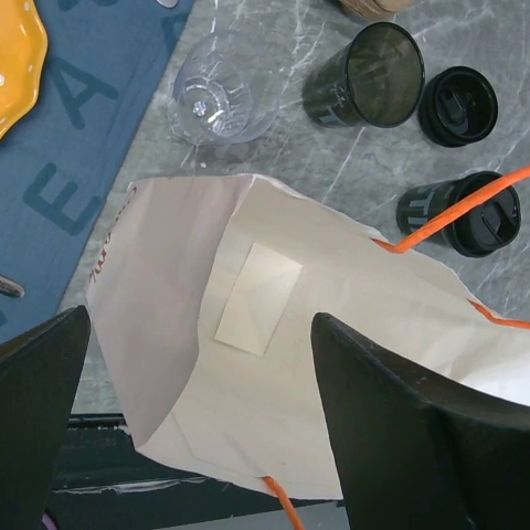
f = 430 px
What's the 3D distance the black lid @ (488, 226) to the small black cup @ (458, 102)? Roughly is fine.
0.17 m

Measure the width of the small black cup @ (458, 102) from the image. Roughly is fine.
0.09 m

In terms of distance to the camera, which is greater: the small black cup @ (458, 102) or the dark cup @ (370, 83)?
the small black cup

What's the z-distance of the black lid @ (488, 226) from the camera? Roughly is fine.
0.43 m

